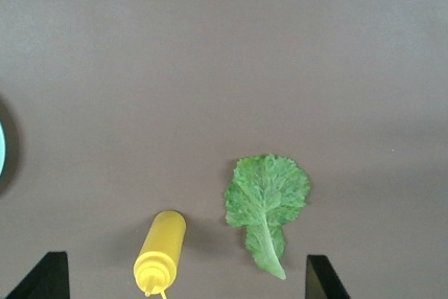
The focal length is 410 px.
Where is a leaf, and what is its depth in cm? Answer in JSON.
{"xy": [269, 187], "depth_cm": 55.2}
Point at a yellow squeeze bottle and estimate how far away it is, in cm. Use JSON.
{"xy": [156, 267], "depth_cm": 43.1}
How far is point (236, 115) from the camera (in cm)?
55.6
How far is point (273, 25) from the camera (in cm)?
53.8
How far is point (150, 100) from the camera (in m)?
0.554
